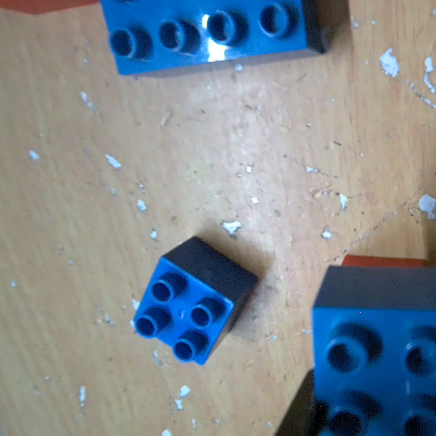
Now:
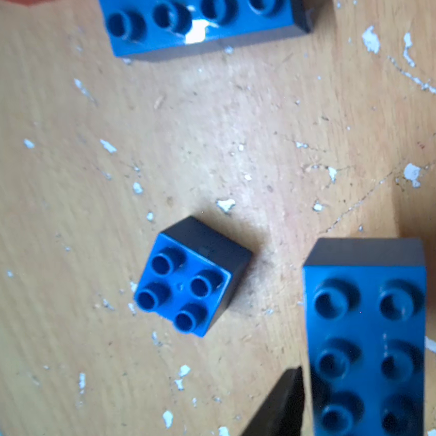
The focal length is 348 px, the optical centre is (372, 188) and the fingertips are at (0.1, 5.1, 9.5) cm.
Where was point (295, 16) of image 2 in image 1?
[309, 39]
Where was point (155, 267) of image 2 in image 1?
[155, 293]
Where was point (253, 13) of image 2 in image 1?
[264, 35]
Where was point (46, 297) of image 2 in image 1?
[48, 310]
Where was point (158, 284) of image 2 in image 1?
[158, 309]
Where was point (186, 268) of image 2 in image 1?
[187, 295]
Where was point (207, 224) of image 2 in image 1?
[211, 246]
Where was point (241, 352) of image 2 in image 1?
[242, 376]
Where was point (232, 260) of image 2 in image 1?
[235, 287]
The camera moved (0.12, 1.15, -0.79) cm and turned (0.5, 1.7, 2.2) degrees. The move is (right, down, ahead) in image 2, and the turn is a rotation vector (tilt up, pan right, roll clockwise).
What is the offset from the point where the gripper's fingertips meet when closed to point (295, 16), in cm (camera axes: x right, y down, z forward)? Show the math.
Same point in image 1: (309, 39)
Lens distortion: small, but non-square pixels can throw off triangulation
Depth ≈ 11.3 cm
Right of the camera ≈ -2.5 cm
Down from the camera ≈ -5.2 cm
From the fingertips = (right, down, depth) − fingertips = (-2.5, -5.2, 11.3) − (0.1, 5.1, 9.5) = (-2.6, -10.3, 1.8) cm
Would the fingertips close on that exact spot? no
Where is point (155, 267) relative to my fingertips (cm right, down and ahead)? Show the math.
Same point in image 1: (155, 293)
Lens distortion: small
With the camera's turn undone = (155, 293) rotated by (-0.5, -1.7, -2.2) degrees = (144, 307)
Parallax in y = 307 − 267 = 40 px
Pixels from centre = 307 − 188 = 119 px
Depth = (focal length × move down − pixels from centre × move ahead) ÷ parallax = (348 × 1.15 − 119 × (-0.79)) ÷ 40 = (400.2 − (-94.01)) ÷ 40 = 494.21 ÷ 40 = 12.4 cm
Right of the camera ≈ -7.8 cm
Down from the camera ≈ 2.6 cm
From the fingertips = (right, down, depth) − fingertips = (-7.8, 2.6, 12.4) − (0.1, 5.1, 9.5) = (-7.9, -2.5, 2.9) cm
Would the fingertips close on that exact spot? no
